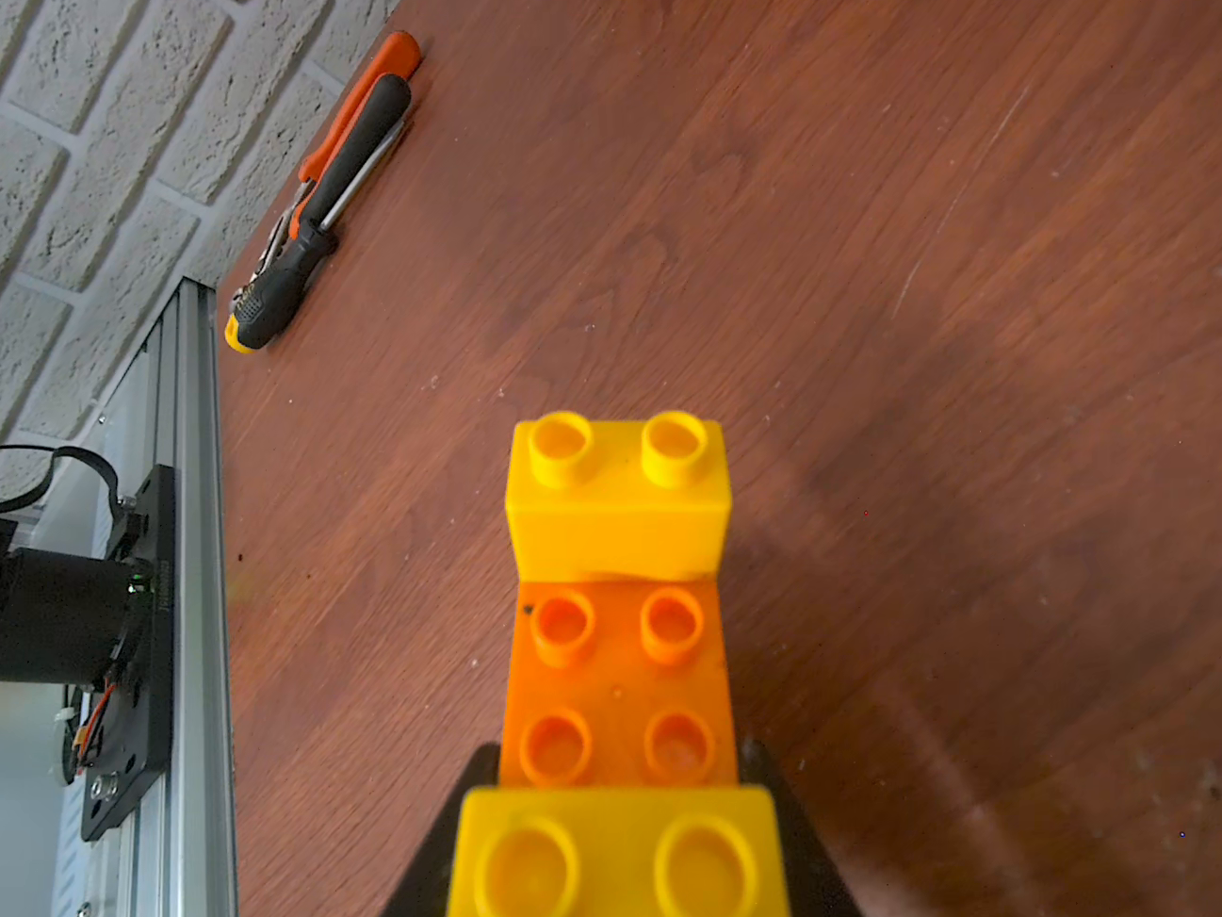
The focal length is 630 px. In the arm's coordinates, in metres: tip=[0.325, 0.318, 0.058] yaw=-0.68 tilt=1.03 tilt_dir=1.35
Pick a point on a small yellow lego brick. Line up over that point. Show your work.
Small yellow lego brick: pixel (573, 868)
Spot straight below the gripper: (760, 766)
Gap right in the image ≈ 0.020 m (measured parallel to the ground, though from here the point appears left of the landing spot)
Gap up in the image ≈ -0.004 m
Image right, in the arm's axes = (cos(yaw), sin(yaw)) = (cos(-0.68), sin(-0.68)) = (0.778, -0.629)
Image up, in the arm's axes = (-sin(yaw), cos(yaw)) = (0.629, 0.778)
Move = gap right · image right + gap up · image up = 0.020 · (0.778, -0.629) + (-0.004) · (0.629, 0.778) = (0.013, -0.016) m
Target = tip + move = (0.325, 0.318) + (0.013, -0.016) = (0.338, 0.302) m
Distance to move = √(0.013² + (-0.016)²) = 0.021 m
Lined up to begin with (within 0.02 m)? 0.021 ≥ 0.02, so no
